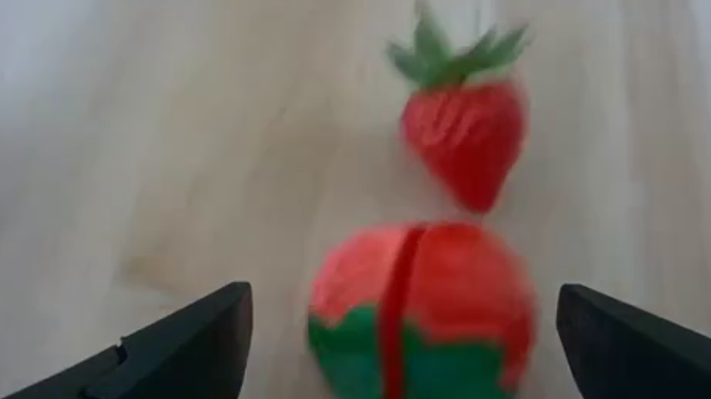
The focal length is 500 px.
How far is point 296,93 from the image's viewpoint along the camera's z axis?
0.491ft

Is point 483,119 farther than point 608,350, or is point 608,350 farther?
point 483,119

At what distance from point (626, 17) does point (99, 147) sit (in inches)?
6.89

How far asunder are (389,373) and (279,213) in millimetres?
61

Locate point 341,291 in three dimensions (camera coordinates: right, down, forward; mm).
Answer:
(-3, 17, 92)

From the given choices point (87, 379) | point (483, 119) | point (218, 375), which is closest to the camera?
point (87, 379)

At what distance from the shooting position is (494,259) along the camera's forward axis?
0.093m

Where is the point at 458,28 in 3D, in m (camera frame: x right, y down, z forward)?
(0.034, -0.056, 0.165)

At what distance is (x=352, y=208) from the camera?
136 millimetres

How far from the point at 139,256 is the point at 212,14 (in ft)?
0.262

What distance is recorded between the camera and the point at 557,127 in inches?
6.01

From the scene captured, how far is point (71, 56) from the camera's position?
14.8 cm

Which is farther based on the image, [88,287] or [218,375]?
[88,287]

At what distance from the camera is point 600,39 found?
16.8 centimetres

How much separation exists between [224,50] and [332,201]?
0.194 feet

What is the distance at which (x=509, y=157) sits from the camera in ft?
0.396

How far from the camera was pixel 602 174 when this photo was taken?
0.483 feet

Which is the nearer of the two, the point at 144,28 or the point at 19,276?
the point at 19,276

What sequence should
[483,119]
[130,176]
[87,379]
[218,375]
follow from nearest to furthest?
[87,379], [218,375], [483,119], [130,176]

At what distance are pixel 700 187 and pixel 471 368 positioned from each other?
11.0 centimetres

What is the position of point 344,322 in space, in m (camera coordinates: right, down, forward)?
(-0.002, 0.022, 0.089)

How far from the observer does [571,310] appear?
0.101 m

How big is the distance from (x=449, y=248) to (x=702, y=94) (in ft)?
0.419
